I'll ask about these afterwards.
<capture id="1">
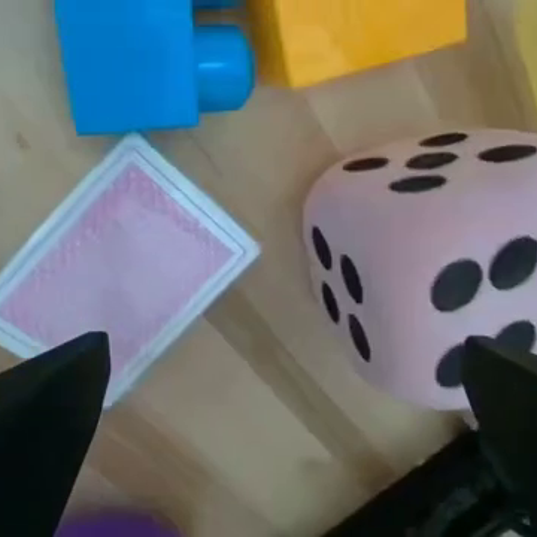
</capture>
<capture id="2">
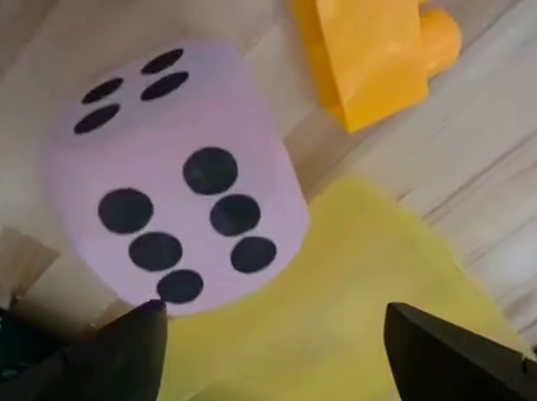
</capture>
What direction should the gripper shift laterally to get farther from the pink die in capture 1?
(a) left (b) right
a
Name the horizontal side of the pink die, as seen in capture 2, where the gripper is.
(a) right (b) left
a
